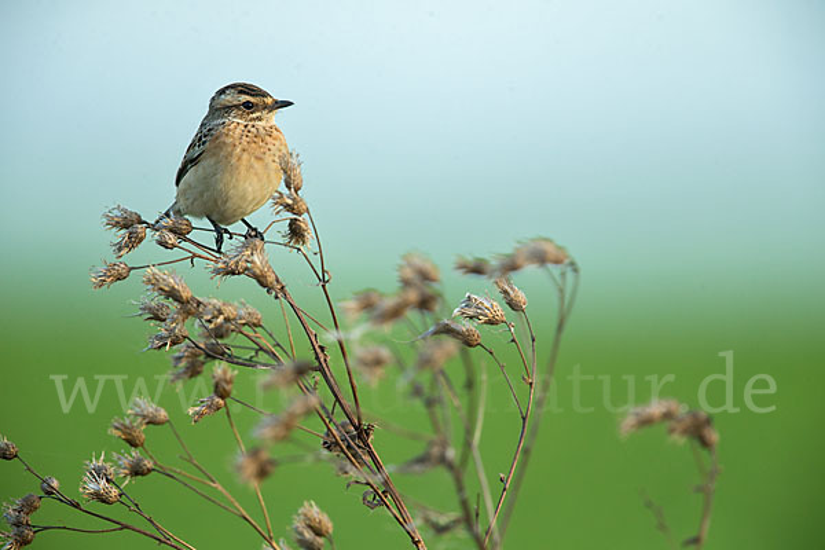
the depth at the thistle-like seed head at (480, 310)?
473 mm
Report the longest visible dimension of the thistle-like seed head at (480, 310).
22 mm
